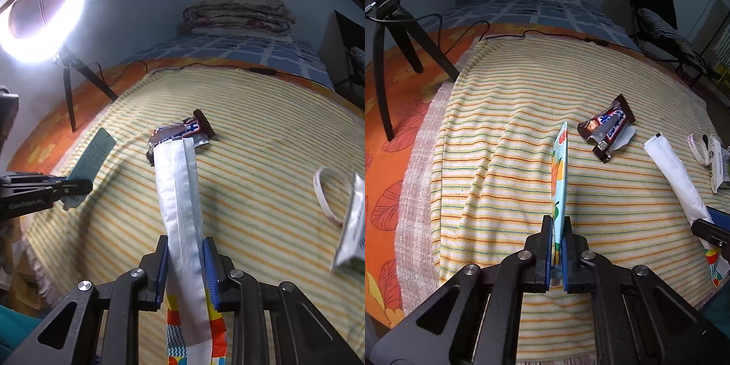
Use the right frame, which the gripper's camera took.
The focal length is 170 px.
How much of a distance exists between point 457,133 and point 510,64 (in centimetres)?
13.5

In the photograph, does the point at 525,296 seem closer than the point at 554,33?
Yes

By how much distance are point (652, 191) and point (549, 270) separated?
155 mm

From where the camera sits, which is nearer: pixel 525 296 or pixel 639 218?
pixel 525 296

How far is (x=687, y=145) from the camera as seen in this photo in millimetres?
218

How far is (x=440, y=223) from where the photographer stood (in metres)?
0.120

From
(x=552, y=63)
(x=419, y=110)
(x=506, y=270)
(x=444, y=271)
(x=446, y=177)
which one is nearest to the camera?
(x=506, y=270)

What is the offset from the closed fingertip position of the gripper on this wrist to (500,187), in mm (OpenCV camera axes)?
(-45, -27, 11)

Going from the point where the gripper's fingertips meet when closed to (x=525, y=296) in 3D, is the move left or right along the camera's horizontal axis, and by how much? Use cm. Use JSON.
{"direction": "left", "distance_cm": 2.4}

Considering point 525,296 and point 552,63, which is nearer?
point 525,296

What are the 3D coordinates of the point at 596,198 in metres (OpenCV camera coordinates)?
(0.045, 0.015, 0.156)

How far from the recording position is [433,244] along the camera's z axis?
0.114 meters

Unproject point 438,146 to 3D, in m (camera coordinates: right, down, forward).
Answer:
(-0.110, -0.035, 0.146)

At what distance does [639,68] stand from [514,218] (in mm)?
371

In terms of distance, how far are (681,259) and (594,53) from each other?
1.176ft

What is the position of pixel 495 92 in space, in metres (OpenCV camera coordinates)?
(-0.063, -0.106, 0.179)

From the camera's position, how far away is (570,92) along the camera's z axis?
19.8 centimetres

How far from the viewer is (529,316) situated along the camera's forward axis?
0.364 ft

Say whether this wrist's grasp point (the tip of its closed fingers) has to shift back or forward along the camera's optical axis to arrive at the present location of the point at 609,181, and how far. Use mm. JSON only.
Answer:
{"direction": "forward", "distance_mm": 33}

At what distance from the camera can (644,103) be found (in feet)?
0.740

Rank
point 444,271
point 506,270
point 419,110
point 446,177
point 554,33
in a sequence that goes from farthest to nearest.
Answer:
point 554,33
point 419,110
point 446,177
point 444,271
point 506,270

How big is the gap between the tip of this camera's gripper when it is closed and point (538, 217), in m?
0.016

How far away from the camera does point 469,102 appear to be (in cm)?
16.9

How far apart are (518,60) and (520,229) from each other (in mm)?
230

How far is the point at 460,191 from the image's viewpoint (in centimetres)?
13.3

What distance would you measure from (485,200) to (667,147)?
166 mm

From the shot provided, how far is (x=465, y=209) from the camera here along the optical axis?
0.127m
